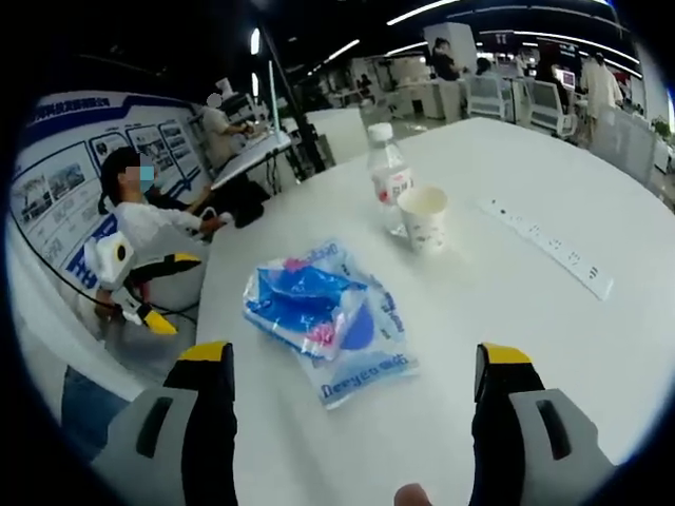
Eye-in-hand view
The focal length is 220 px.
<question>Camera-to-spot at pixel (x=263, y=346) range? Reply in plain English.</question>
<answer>Measured from the camera, the spot at pixel (x=263, y=346) is 277 millimeters away.</answer>
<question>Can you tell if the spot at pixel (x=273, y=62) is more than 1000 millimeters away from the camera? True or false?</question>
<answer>False</answer>
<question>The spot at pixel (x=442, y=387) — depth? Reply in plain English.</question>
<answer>The depth at the spot at pixel (x=442, y=387) is 177 millimeters.</answer>
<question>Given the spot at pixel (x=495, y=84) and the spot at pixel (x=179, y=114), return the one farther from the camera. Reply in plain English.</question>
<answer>Comparing the spot at pixel (x=495, y=84) with the spot at pixel (x=179, y=114), the object at greater depth is the spot at pixel (x=179, y=114).</answer>
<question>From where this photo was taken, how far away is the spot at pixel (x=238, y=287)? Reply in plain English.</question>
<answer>The camera is separated from the spot at pixel (x=238, y=287) by 390 millimeters.</answer>
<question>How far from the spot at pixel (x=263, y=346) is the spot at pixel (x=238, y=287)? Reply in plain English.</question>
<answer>Between the spot at pixel (x=238, y=287) and the spot at pixel (x=263, y=346), the distance is 159 millimeters.</answer>
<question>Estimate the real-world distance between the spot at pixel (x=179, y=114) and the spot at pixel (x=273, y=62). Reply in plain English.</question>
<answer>The straight-line distance between the spot at pixel (x=179, y=114) and the spot at pixel (x=273, y=62) is 4799 millimeters.</answer>
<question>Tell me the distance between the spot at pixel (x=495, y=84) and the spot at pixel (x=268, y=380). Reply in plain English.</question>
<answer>The actual distance between the spot at pixel (x=495, y=84) and the spot at pixel (x=268, y=380) is close to 3049 millimeters.</answer>
